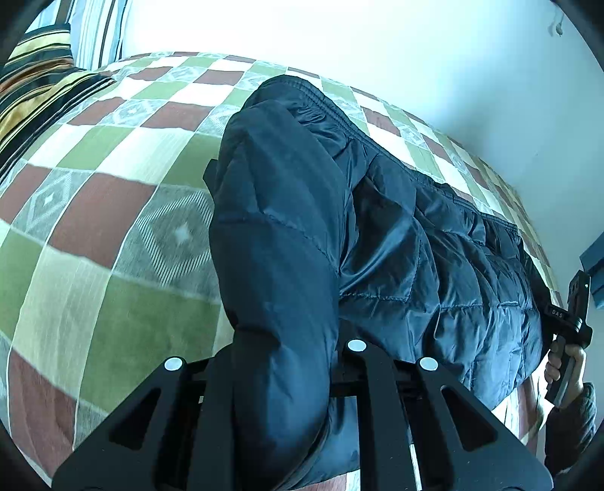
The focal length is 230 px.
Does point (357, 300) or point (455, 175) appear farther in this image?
point (455, 175)

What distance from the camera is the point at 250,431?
0.05 meters

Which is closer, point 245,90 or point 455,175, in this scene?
point 245,90

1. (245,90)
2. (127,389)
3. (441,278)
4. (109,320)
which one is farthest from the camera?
(245,90)

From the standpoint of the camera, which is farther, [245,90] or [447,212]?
[245,90]

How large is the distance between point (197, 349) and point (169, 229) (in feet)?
0.35

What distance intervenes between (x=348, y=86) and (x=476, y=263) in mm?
642

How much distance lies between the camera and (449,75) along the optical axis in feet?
1.73

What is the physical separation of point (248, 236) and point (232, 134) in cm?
7.1

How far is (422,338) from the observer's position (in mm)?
159

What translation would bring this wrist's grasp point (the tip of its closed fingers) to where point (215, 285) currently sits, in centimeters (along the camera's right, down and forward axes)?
(-6.6, -0.4, 3.7)

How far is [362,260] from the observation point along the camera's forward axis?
0.534 feet

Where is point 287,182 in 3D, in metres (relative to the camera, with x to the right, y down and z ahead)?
(-0.007, -0.030, 0.108)

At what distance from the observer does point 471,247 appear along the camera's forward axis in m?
0.23

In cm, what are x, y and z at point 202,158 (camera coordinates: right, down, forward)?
(-11.7, -10.1, 24.3)

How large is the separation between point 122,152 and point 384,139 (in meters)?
0.47

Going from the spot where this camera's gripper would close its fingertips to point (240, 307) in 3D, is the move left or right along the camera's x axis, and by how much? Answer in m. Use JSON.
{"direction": "left", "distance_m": 0.022}

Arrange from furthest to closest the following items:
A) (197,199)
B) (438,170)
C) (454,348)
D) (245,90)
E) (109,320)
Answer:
(438,170) → (245,90) → (197,199) → (454,348) → (109,320)

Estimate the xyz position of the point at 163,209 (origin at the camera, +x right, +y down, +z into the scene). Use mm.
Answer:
(-131, -34, 190)

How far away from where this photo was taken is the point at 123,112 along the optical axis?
0.26 metres

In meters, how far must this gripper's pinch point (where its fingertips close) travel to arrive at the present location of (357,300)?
0.05

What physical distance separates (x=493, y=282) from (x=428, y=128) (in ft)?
2.08

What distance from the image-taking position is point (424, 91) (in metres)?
0.60

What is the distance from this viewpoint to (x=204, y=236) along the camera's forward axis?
0.19 m

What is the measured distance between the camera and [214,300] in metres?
0.16

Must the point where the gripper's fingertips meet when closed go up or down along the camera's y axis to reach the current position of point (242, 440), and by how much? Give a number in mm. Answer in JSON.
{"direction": "down", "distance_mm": 21}

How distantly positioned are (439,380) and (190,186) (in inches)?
9.73
